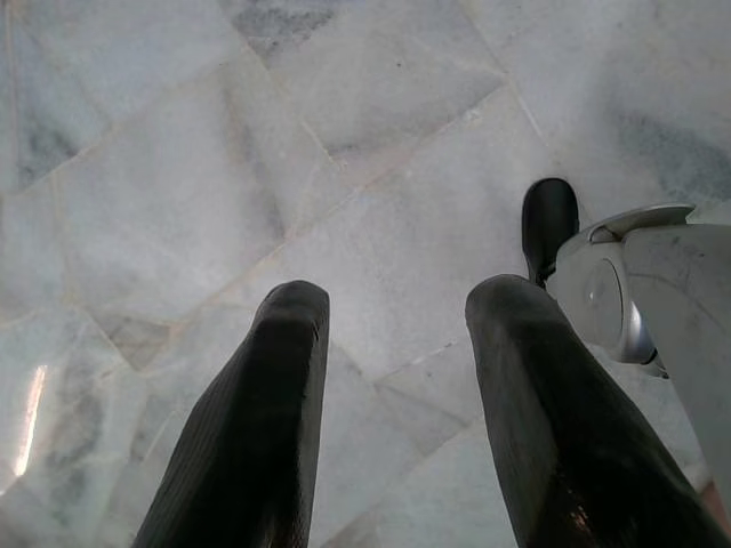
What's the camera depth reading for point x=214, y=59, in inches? 25
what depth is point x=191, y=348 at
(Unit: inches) 28
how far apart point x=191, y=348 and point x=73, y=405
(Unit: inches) 10
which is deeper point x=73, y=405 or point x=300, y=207 point x=73, y=405
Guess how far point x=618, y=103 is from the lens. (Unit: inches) 23
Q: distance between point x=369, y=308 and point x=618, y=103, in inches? 16
